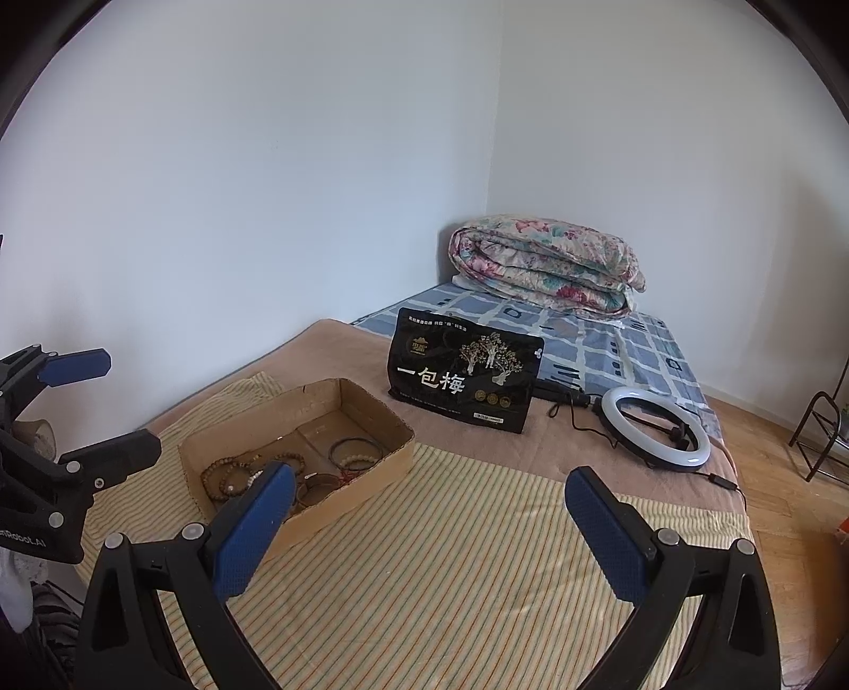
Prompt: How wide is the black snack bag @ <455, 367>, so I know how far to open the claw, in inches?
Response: 6.0 in.

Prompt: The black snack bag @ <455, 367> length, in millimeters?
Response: 232 mm.

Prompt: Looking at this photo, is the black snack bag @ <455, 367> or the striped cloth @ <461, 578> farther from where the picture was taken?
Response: The black snack bag.

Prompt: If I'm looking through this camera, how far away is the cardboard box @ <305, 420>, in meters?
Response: 0.451 m.

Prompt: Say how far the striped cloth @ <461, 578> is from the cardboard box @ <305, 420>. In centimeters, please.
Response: 30.5 cm.

